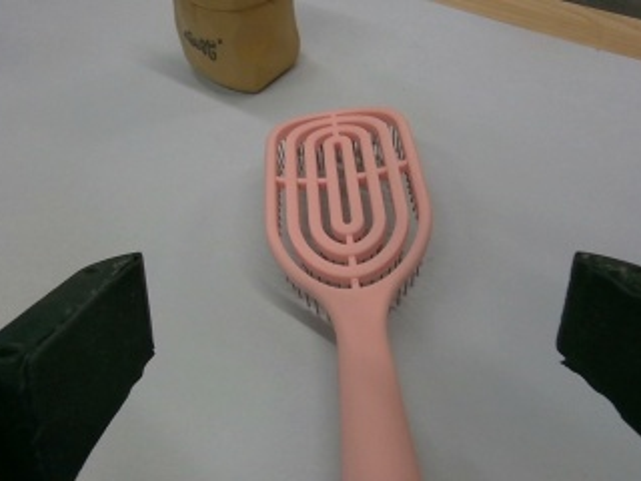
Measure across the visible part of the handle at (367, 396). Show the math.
Real size ≈ 2.0 cm
Edges: (341, 398), (401, 394)
Size in the image = √((401 − 341)² + (398 − 394)²) = 60 px
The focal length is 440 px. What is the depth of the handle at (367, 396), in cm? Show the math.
Depth = focal length × real size / size in the image = 440 × 2.0 / 60 = 14.7 cm
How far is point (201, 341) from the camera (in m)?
0.193
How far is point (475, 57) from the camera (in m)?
0.306
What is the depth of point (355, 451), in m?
0.136
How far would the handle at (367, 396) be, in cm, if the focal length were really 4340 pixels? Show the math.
Depth = focal length × real size / size in the image = 4340 × 2.0 / 60 = 144.7 cm
